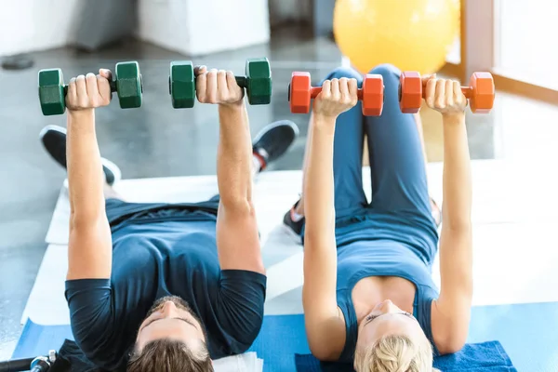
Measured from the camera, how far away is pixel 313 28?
20.2 feet

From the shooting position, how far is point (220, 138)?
2.03 m

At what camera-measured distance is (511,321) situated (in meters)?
2.46

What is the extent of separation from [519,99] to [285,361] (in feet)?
9.25

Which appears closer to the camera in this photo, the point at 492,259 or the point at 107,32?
the point at 492,259

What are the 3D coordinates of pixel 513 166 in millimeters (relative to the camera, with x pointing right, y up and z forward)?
(1070, 87, 3506)

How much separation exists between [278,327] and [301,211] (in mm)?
526

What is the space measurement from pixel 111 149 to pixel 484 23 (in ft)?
7.49

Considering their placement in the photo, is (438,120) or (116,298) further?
(438,120)

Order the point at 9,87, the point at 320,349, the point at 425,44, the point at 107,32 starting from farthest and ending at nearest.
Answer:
1. the point at 107,32
2. the point at 9,87
3. the point at 425,44
4. the point at 320,349

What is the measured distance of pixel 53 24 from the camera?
20.2 ft

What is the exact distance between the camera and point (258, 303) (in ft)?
6.72

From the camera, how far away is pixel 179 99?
188 centimetres

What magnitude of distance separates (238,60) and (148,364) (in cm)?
409

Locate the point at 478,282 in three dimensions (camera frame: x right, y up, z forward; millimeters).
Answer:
(695, -335, 2680)

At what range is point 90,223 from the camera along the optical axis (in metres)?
1.94

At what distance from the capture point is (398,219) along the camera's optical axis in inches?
94.3

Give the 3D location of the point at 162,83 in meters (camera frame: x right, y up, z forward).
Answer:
(-0.77, 0.68, 5.11)

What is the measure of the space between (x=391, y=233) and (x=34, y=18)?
15.1 ft

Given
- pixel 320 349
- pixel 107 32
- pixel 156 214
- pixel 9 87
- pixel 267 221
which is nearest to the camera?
pixel 320 349

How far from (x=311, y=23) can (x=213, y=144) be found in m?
2.64

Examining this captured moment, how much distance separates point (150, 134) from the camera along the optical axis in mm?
4289

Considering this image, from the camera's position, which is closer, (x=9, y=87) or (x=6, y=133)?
(x=6, y=133)
